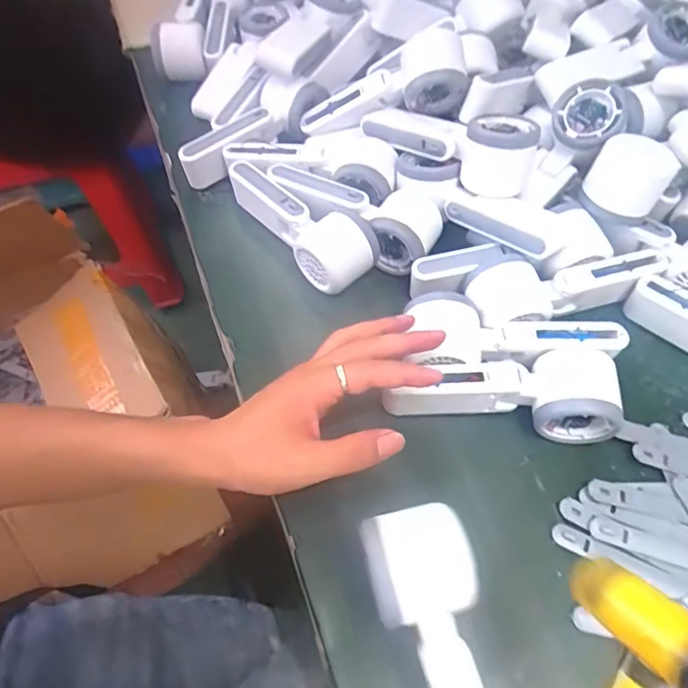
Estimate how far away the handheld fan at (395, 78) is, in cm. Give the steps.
Edge pixels: (300, 120), (462, 46)
True span ≈ 17.5 cm
Span in pixels = √((462 − 300)² + (120 − 46)²) = 178 px
Focal length ≈ 520 px
Depth = focal length × true span / span in pixels = 520 × 17.5 / 178 = 51.1 cm
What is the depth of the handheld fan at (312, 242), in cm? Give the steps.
Edge pixels: (234, 161), (347, 287)
True span ≈ 15.3 cm
Span in pixels = √((347 − 234)² + (287 − 161)²) = 169 px
Depth = focal length × true span / span in pixels = 520 × 15.3 / 169 = 47.1 cm
